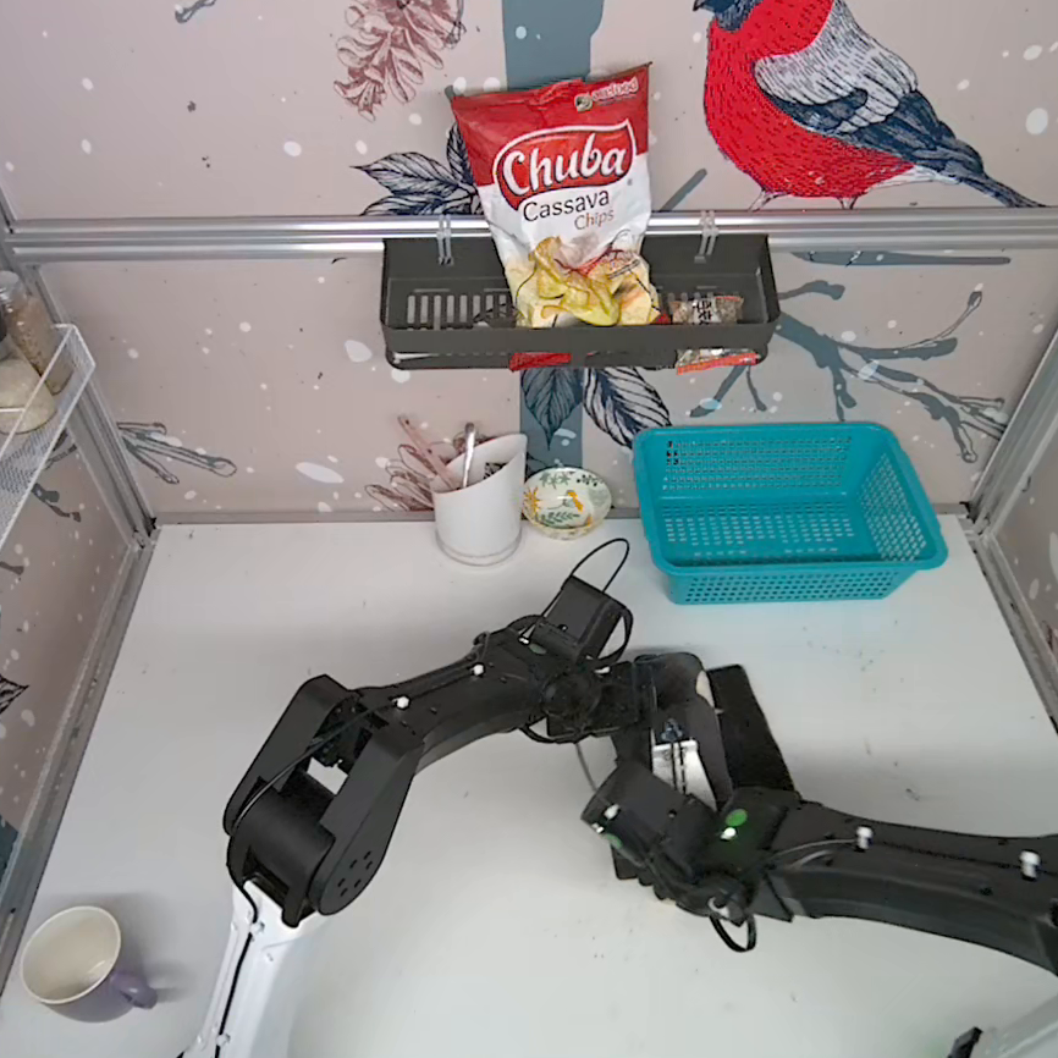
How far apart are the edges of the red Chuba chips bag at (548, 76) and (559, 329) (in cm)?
22.2
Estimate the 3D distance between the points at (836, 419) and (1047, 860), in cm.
82.8
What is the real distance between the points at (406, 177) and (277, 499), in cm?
50.2
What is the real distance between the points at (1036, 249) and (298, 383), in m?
0.882
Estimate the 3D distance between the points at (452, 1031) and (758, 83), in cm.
95.8
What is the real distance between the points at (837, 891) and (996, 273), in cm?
81.3
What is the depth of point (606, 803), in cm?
67.6
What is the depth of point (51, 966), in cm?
81.1
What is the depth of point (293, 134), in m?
0.894
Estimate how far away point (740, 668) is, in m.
1.058
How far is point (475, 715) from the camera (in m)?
0.659
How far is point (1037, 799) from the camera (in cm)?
97.7
